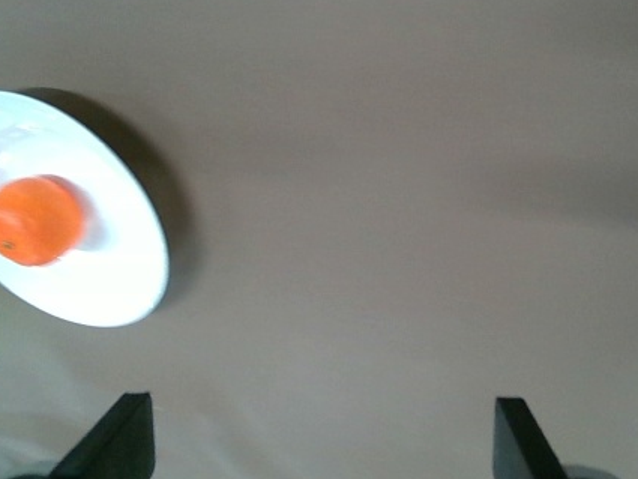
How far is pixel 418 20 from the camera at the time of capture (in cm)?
33.2

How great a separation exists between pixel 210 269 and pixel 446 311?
0.201 meters

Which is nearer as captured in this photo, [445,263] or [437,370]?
[445,263]

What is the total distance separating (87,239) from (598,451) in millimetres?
466

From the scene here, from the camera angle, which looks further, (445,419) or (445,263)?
(445,419)

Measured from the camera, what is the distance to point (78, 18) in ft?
1.362

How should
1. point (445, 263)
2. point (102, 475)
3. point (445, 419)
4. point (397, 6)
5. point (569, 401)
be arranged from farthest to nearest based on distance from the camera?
1. point (445, 419)
2. point (569, 401)
3. point (445, 263)
4. point (397, 6)
5. point (102, 475)

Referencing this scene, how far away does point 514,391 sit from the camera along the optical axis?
46.0cm

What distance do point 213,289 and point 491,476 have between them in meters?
0.299

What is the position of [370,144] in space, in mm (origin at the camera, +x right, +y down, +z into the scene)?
(35, -64, 388)

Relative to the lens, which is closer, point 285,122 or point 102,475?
point 102,475

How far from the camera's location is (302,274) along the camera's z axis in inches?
18.53

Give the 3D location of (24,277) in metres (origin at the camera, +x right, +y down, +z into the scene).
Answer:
(-0.269, 0.033, 0.558)

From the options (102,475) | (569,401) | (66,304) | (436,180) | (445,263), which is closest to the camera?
(102,475)

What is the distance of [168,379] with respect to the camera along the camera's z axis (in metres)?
0.608

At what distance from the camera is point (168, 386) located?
615 mm

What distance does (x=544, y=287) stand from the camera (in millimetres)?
400

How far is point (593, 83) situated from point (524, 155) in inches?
2.35

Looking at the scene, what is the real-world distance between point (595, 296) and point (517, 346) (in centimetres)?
7.3

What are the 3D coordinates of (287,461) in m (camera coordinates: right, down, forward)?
(-0.031, 0.226, 0.614)

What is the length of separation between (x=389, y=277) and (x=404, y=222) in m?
0.051

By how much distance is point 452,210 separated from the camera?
39.3 cm

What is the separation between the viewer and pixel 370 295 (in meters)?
0.458
